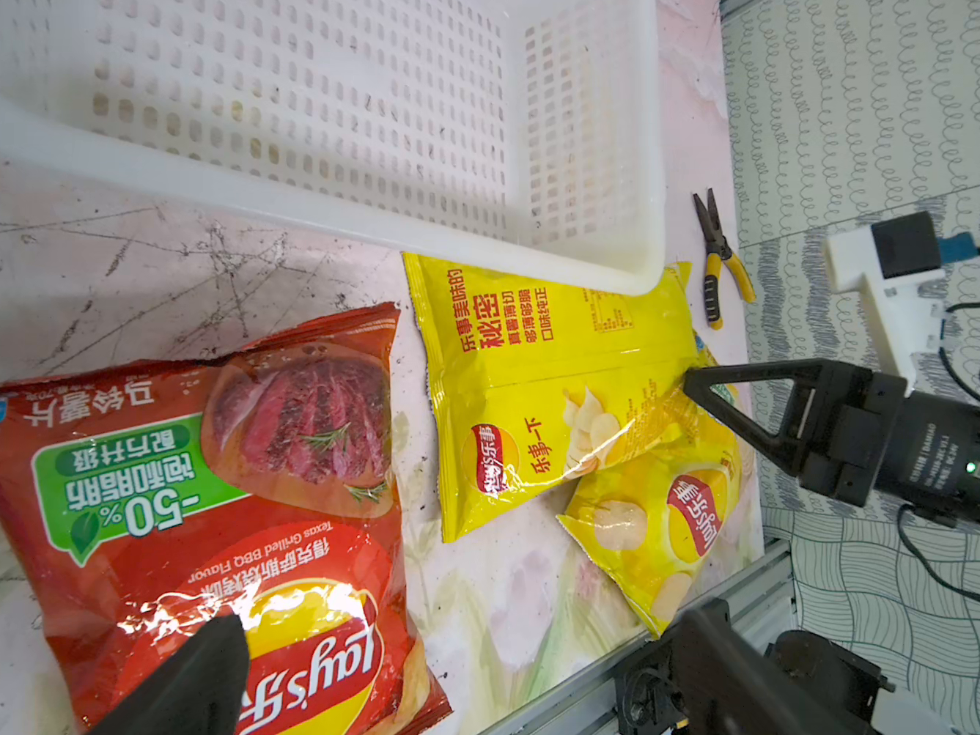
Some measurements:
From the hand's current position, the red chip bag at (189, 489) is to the left.
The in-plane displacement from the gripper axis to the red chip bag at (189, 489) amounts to 3.9 in left and 1.2 in down.
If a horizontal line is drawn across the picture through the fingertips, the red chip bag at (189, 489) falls above it.
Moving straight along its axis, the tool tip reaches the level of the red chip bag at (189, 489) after 3.1 in.
